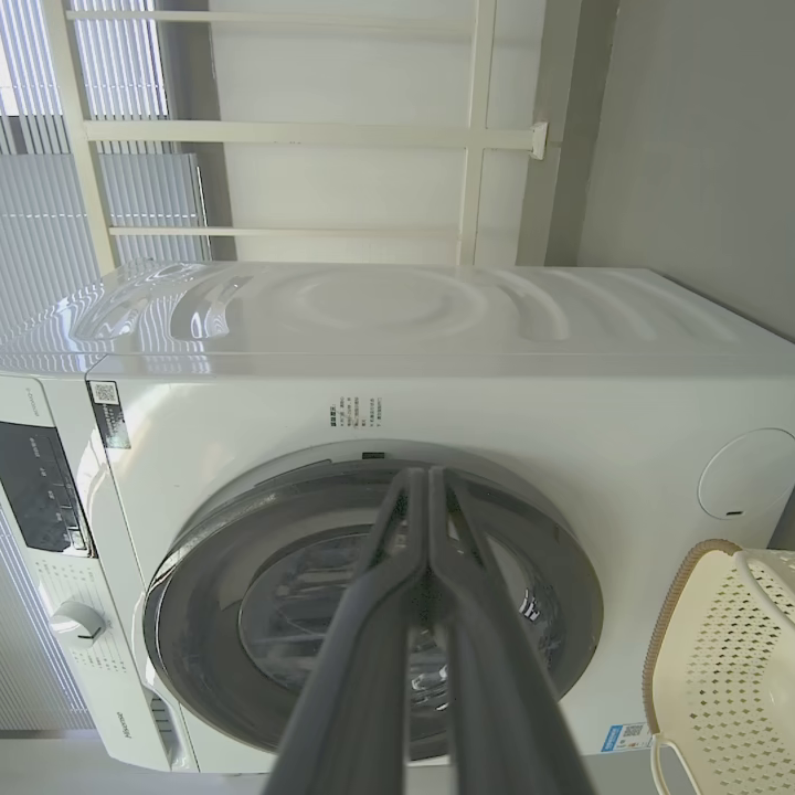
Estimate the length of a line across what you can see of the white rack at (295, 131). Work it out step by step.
Physical size: about 93.3 cm
Edge pixels: (69, 137), (546, 126)
Size in the image = sqrt((546 - 69)^2 + (137 - 126)^2) = 477 px
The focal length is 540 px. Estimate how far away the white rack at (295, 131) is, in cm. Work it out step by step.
Depth = focal length * physical size / size in the image = 540 * 93.3 / 477 = 105.6 cm
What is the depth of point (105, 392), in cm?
43.7
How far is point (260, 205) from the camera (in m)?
1.188
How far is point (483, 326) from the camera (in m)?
0.552
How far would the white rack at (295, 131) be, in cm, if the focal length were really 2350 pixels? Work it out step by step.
Depth = focal length * physical size / size in the image = 2350 * 93.3 / 477 = 459.7 cm
